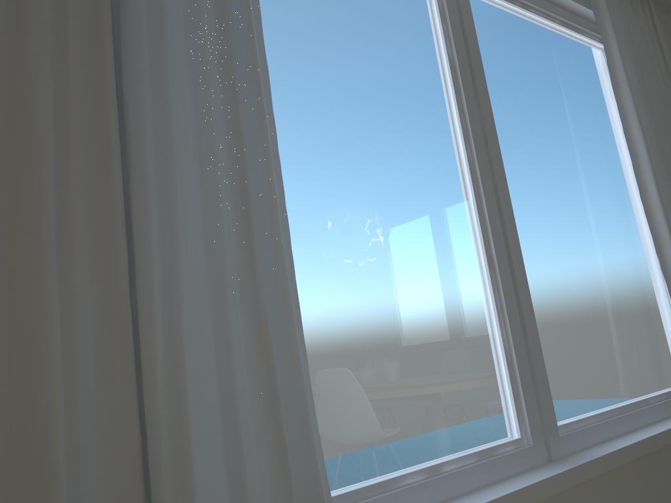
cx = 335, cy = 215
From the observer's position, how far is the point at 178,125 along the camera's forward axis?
47.1 inches

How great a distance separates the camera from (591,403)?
7.05 ft

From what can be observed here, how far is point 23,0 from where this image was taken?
1.10m

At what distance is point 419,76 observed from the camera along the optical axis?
2051 mm

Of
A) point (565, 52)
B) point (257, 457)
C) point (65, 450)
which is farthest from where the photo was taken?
point (565, 52)

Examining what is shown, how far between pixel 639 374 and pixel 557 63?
4.68ft

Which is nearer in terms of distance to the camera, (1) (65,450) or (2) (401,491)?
(1) (65,450)

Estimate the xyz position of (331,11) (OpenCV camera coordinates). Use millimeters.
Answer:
(-12, -655, 1865)

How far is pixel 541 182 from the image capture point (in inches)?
92.6

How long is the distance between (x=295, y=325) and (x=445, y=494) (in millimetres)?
688

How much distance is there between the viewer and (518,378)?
6.20ft

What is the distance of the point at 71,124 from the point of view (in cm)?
108

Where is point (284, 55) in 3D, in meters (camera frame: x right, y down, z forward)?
(-0.15, -0.46, 1.69)

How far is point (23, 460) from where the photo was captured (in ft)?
2.89

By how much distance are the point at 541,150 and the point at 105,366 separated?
1.96 metres

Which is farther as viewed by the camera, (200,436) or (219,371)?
(219,371)

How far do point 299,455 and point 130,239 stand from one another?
549 mm

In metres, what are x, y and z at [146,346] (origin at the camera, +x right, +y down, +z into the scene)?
(-0.34, 0.23, 1.03)

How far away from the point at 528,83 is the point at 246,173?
168 cm

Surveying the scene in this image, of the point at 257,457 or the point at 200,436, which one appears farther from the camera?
the point at 257,457

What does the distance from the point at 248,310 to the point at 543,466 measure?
3.95ft

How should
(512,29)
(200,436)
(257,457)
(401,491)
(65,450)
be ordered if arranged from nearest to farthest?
(65,450) < (200,436) < (257,457) < (401,491) < (512,29)

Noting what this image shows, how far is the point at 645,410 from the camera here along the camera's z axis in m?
2.30
